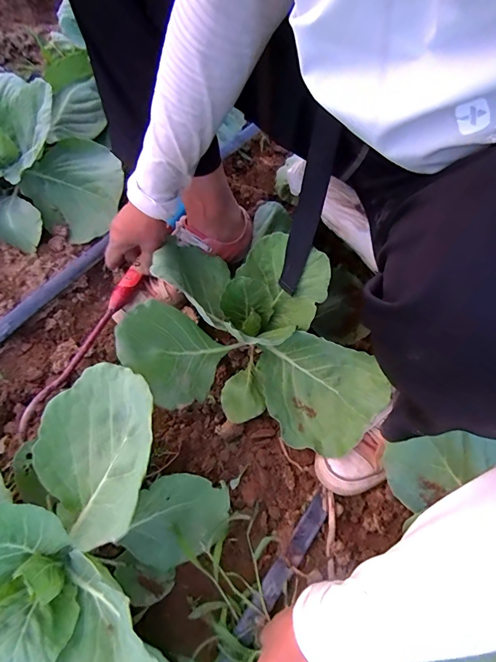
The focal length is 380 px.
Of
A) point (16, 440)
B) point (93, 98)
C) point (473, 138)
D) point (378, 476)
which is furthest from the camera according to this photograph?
point (93, 98)

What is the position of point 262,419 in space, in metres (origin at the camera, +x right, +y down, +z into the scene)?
(0.019, 0.120, 0.514)

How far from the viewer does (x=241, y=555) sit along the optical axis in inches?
17.36

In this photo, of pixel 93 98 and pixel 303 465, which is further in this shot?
pixel 93 98

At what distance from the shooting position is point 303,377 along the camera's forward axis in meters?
0.505

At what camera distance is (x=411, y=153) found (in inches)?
8.21

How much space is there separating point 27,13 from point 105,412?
125.4 cm

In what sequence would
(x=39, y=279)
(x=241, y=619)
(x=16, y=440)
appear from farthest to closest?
(x=39, y=279) > (x=16, y=440) > (x=241, y=619)

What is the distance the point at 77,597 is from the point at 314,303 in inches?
15.67

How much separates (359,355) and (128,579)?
36.5 cm

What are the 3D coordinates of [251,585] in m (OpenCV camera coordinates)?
(0.004, 0.280, 0.419)

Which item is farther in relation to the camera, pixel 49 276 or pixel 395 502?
pixel 49 276

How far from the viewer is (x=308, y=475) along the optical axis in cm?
47.6

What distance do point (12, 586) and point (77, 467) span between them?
0.387 ft

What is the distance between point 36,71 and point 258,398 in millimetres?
1123

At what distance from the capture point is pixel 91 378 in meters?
0.409

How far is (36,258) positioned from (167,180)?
273mm

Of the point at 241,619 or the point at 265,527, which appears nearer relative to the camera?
the point at 241,619

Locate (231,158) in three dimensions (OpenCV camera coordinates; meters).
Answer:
(-0.031, -0.318, 0.699)

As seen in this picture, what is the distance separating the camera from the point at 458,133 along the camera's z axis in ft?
0.596

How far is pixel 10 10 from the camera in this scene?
3.444 feet

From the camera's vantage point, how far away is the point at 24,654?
32.8cm

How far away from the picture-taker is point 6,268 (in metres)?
0.562
